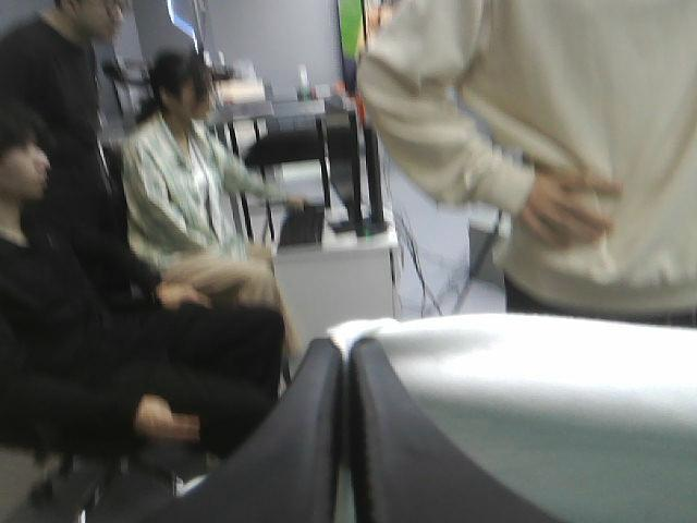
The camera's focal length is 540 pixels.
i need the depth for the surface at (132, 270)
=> 156.0 centimeters
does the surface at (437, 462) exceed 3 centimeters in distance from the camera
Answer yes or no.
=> yes
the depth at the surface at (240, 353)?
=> 140.5 centimeters
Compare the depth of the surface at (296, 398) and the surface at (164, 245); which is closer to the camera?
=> the surface at (296, 398)
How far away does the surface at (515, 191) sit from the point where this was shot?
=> 67.6 centimeters
